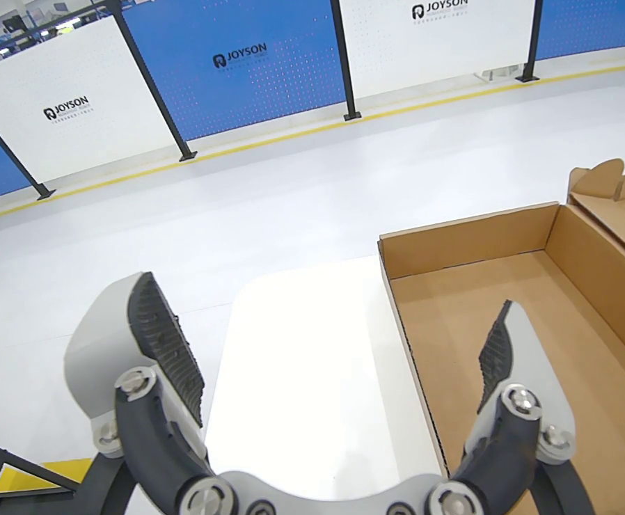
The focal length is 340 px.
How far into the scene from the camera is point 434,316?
0.36 meters

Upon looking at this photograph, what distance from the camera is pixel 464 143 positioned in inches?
83.00

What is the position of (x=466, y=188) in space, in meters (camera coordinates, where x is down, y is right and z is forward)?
(-0.361, 0.811, 1.743)

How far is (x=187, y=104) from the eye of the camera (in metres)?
2.75

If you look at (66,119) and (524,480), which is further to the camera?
(66,119)

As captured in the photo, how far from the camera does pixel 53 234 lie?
2.40 metres

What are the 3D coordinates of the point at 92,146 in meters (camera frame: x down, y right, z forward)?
(-0.935, -1.855, 2.864)

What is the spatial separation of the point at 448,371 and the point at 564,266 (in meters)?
0.20

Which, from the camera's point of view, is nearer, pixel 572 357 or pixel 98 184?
pixel 572 357

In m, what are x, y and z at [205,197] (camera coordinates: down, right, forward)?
(-0.399, -0.719, 2.298)

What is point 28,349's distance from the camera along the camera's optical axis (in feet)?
5.06

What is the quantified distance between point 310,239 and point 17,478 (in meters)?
1.46

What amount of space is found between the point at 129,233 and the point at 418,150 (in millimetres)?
1931

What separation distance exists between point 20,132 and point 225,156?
170.1cm

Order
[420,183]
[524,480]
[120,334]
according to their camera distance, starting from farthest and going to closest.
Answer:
[420,183] → [120,334] → [524,480]

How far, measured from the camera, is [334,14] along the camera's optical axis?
245.2 cm

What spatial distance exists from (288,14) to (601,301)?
9.229 feet

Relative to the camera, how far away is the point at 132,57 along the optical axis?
8.306 ft

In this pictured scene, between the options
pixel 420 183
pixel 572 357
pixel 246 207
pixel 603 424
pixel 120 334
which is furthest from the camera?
pixel 246 207

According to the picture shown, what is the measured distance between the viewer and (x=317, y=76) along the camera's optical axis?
271.0 centimetres

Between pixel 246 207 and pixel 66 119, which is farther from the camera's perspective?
pixel 66 119

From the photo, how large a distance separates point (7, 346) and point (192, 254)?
1.00 metres

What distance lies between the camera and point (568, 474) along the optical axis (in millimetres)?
70
